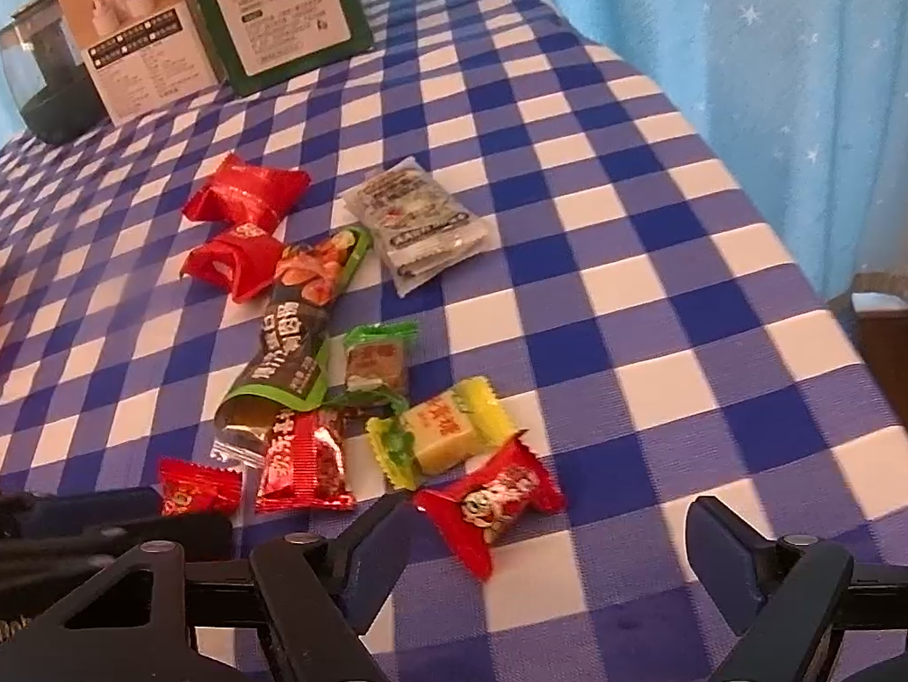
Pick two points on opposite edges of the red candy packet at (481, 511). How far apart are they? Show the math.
Actual size: about 3.7 cm
Endpoints: (445, 540), (543, 465)
Size in pixels = sqrt((543 - 445)^2 + (540 - 465)^2) = 123 px
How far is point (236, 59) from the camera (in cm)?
45.8
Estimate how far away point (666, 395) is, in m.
0.216
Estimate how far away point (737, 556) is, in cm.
10.0
